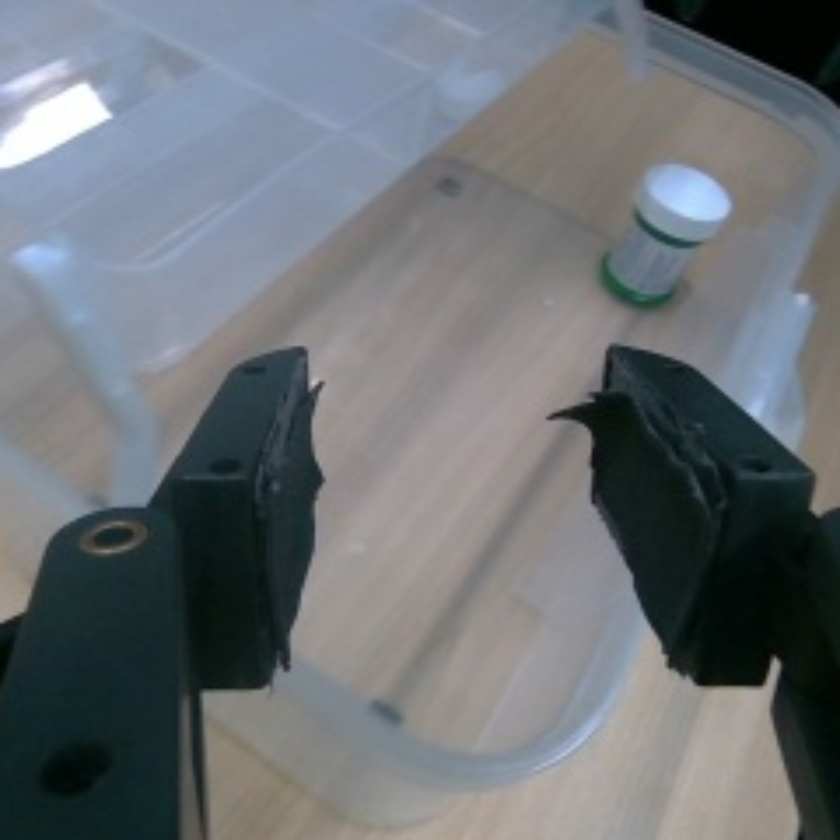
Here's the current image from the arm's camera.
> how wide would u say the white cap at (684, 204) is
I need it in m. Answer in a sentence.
The estimated width of the white cap at (684, 204) is 0.039 metres.
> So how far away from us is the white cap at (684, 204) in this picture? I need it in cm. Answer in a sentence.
The z-distance from the camera to the white cap at (684, 204) is 33.2 centimetres.
